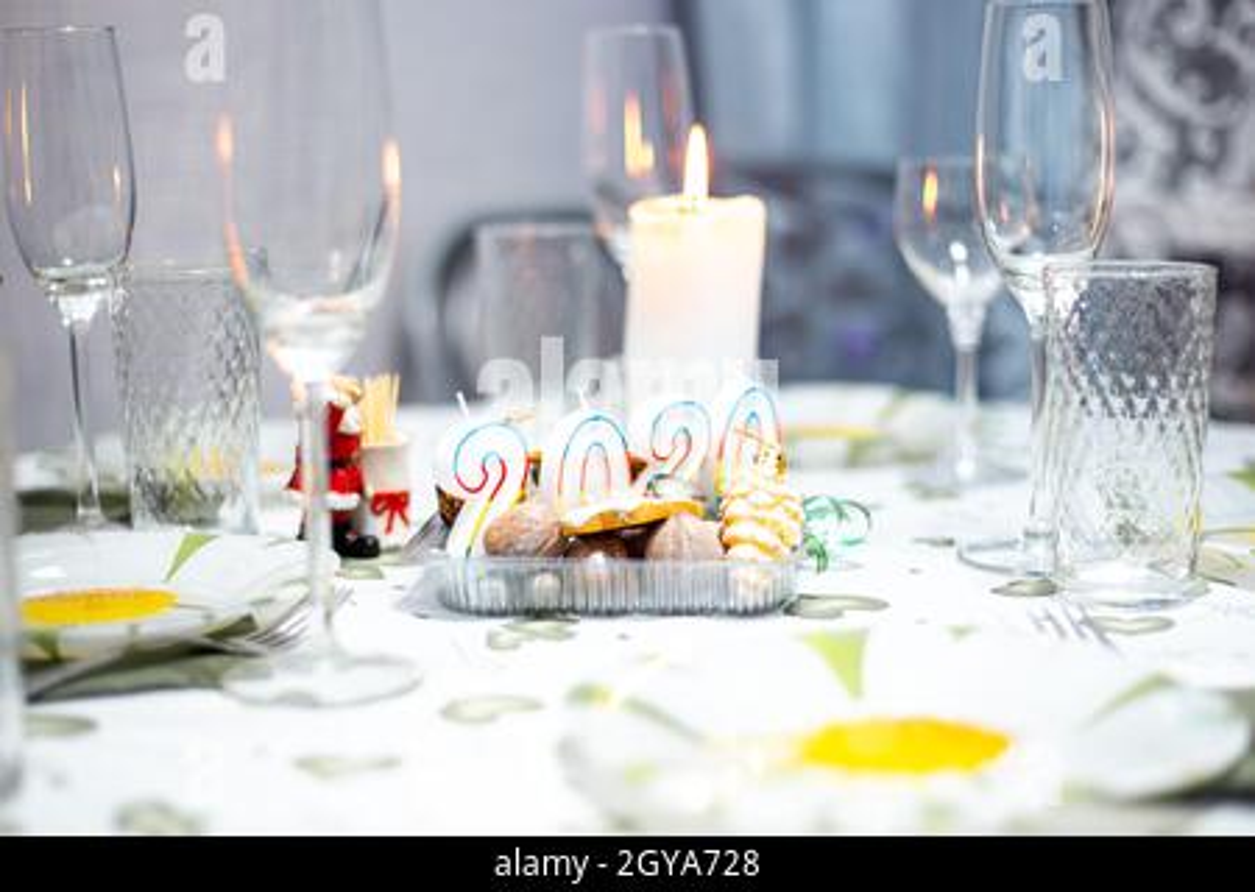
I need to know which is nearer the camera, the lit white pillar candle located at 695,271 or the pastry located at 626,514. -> The pastry.
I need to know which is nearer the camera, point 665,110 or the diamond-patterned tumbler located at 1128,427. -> The diamond-patterned tumbler located at 1128,427.
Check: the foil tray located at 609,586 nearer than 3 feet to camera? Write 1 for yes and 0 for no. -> 0
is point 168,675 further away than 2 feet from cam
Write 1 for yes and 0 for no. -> 1
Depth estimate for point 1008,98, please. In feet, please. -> Around 4.2 feet.
